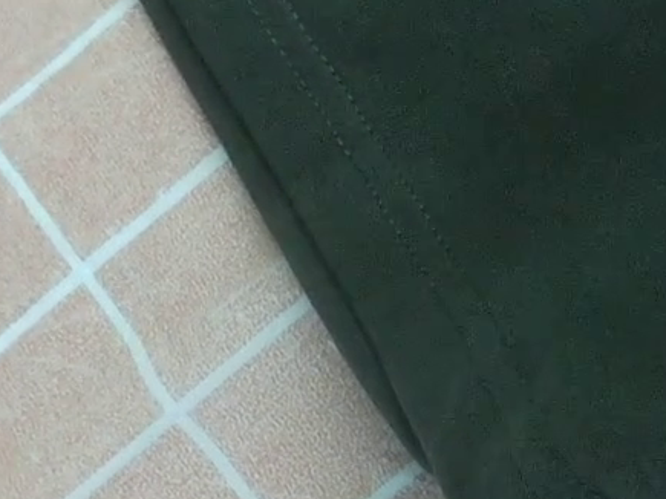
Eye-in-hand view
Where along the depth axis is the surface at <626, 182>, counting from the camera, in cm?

Roughly 24.4 centimeters from the viewpoint.

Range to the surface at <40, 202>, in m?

Looks like 0.300 meters.

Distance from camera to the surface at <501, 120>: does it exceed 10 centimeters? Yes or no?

Yes

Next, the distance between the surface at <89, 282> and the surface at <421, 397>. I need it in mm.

They're about 82 millimeters apart.

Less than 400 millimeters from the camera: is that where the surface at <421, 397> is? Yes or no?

Yes

